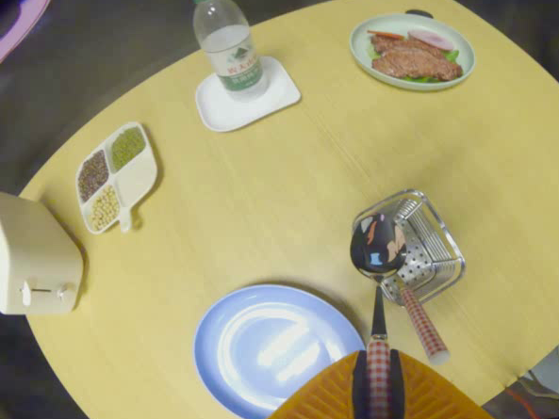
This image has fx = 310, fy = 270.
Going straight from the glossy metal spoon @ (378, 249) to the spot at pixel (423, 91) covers 342 mm.
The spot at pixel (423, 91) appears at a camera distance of 390 mm.
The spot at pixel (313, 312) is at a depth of 322 mm.
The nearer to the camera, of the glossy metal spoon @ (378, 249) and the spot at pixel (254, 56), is the glossy metal spoon @ (378, 249).
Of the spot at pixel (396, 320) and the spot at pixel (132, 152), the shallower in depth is the spot at pixel (396, 320).
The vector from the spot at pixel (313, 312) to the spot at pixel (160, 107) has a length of 425 mm.
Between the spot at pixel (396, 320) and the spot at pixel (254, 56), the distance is 412 mm.
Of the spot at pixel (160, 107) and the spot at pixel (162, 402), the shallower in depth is the spot at pixel (162, 402).
